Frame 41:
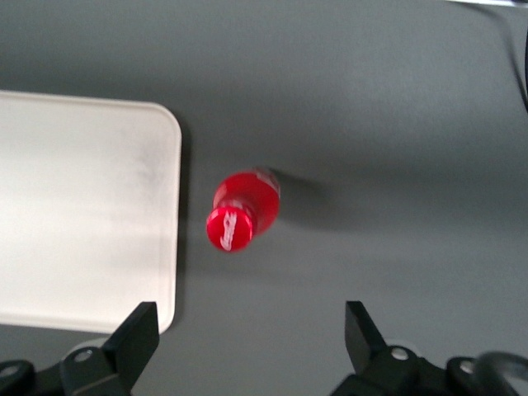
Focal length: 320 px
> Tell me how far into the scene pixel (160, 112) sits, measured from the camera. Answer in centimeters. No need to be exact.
34cm
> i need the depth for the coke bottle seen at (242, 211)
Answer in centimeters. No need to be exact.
18cm
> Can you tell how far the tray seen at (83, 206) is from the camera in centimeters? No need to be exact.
36cm
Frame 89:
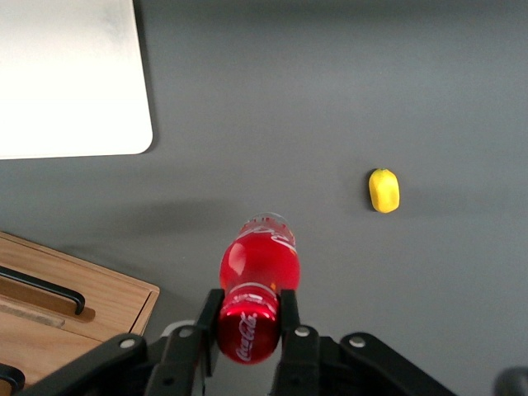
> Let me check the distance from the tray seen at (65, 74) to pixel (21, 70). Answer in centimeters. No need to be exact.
6cm
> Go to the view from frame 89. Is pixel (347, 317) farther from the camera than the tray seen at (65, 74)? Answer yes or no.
Yes
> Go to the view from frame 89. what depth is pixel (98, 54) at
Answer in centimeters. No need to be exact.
49cm
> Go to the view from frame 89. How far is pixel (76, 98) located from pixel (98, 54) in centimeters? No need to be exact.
8cm
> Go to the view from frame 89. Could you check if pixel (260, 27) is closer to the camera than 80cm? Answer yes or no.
Yes
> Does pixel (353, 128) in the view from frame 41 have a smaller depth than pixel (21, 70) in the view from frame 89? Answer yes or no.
Yes
